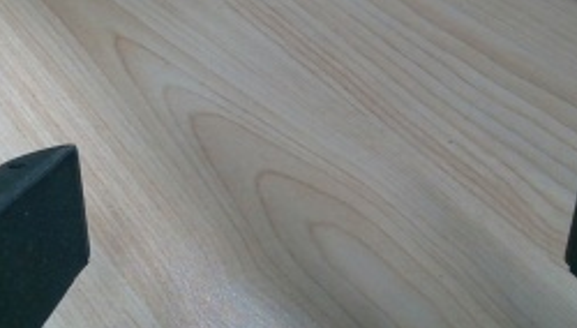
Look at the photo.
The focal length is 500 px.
(1) Looking at this photo, would you say the point at (81, 292) is nearer to the camera than the point at (250, 188)? Return a boolean.
Solution: True
(2) Please tell me the depth of the point at (303, 324) as seen from the camera. I need it in millimeters.
Solution: ~200 mm.
(3) Between the point at (155, 112) and the point at (141, 218), which is at greater depth?
Solution: The point at (155, 112).
